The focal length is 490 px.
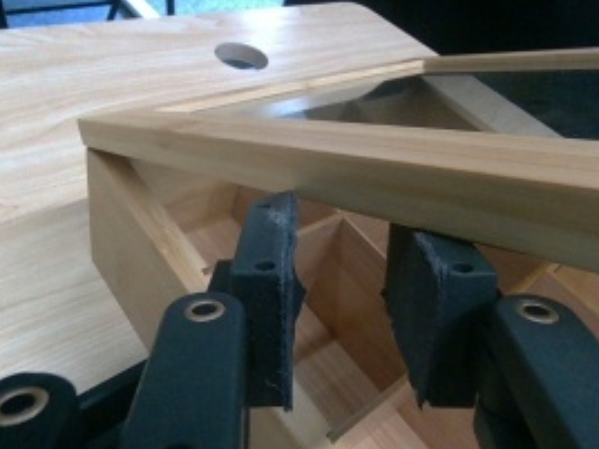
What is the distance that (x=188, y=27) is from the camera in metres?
0.46

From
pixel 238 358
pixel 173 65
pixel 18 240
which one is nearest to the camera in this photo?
pixel 238 358

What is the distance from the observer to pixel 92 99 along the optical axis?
0.35 metres

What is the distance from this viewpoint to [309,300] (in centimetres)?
25.2

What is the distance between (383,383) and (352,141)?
0.538 feet

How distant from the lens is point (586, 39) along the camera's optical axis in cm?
110.2

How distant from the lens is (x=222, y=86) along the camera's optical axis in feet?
1.32

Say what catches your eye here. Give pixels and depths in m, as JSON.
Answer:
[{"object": "box wall", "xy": [126, 228], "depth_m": 0.196}]

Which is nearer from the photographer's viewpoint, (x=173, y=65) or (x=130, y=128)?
(x=130, y=128)

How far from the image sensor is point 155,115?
0.18 m

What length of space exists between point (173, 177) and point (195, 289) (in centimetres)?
8.3

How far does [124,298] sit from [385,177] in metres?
0.18

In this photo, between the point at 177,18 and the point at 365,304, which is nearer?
the point at 365,304

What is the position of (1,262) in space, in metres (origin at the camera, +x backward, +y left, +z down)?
(-0.238, 0.147, 0.019)

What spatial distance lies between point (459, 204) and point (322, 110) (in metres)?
0.20

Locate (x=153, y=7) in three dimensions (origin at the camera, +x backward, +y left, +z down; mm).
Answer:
(-1744, 532, -787)

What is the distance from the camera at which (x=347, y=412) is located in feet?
0.73

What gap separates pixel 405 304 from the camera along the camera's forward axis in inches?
3.55
